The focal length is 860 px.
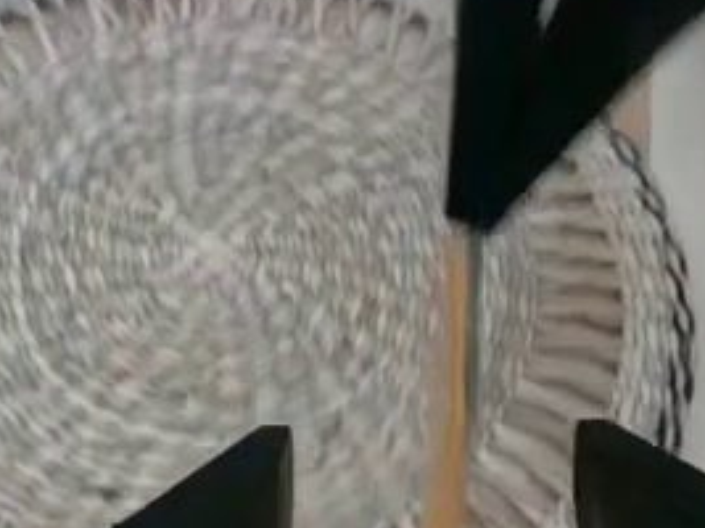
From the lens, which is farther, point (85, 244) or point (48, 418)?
point (85, 244)

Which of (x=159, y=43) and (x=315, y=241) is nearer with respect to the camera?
(x=315, y=241)

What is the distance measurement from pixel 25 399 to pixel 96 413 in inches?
1.04

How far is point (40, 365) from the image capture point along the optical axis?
1.028ft

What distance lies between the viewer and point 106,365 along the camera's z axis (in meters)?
0.32

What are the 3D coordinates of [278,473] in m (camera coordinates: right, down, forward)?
(-0.008, 0.023, 0.094)

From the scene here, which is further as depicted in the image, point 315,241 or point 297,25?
point 297,25

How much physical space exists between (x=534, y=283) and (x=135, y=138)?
0.582 ft

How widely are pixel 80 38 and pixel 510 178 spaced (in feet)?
1.00

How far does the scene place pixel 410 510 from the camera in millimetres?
303

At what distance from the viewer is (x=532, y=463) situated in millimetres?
316

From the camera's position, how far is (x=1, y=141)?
0.36m

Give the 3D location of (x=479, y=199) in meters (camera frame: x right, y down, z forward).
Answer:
(0.021, -0.010, 0.140)

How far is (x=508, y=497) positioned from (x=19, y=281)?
7.95 inches

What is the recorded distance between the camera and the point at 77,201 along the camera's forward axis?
0.35 meters

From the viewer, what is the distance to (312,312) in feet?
1.09

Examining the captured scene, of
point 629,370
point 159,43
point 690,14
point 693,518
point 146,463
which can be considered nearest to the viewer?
point 693,518

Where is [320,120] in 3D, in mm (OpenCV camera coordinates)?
(-14, -62, 378)

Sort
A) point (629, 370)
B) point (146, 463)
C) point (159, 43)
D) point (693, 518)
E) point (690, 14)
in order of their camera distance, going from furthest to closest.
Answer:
1. point (159, 43)
2. point (629, 370)
3. point (146, 463)
4. point (690, 14)
5. point (693, 518)

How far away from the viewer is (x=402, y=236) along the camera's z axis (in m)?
0.35

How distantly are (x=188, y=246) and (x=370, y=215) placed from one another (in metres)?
0.07

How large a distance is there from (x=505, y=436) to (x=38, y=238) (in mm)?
197

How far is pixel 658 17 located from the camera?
12.0cm
